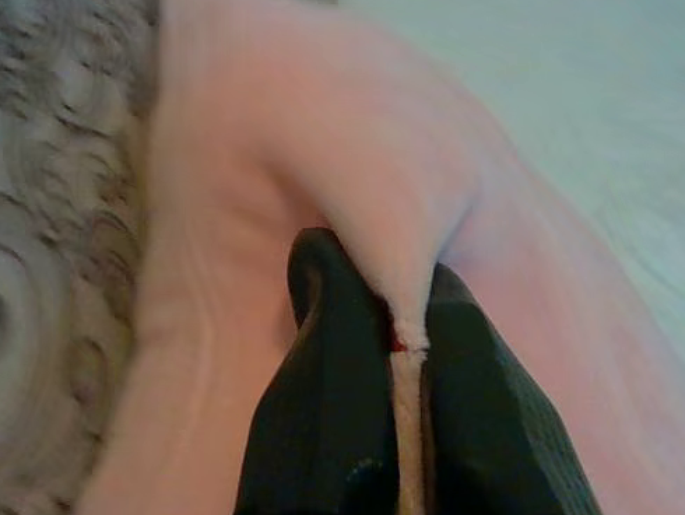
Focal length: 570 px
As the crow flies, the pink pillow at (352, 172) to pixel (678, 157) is 50.7 cm.
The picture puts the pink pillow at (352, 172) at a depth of 10.0 cm.
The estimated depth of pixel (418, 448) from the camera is 6.8 cm.
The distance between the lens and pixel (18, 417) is 12.3 cm.
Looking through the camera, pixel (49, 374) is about 13.2 cm away.
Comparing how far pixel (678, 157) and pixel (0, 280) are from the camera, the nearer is pixel (0, 280).
